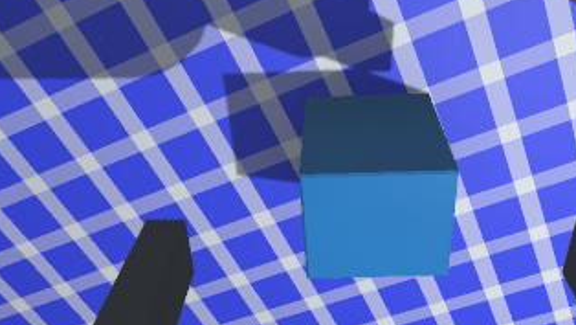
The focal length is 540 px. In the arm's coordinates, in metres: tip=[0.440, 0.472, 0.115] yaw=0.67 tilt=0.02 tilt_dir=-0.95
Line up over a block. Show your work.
Block: at (376, 188)
Spot straight below the gripper: (359, 90)
Offset right in the image: about 0.002 m
Offset up in the image: about -0.007 m
Image right, in the arm's axes = (cos(yaw), sin(yaw)) = (cos(0.67), sin(0.67)) = (0.784, 0.621)
Image up, in the arm's axes = (-sin(yaw), cos(yaw)) = (-0.621, 0.784)
Move = offset right * image right + offset up * image up = 0.002 * (0.784, 0.621) + (-0.007) * (-0.621, 0.784) = (0.006, -0.004) m
Target = tip + move = (0.440, 0.472) + (0.006, -0.004) = (0.446, 0.468) m
Distance to move = sqrt(0.006^2 + (-0.004)^2) = 0.007 m
Lined up before the move (within 0.02 m)? 0.007 < 0.02, so yes
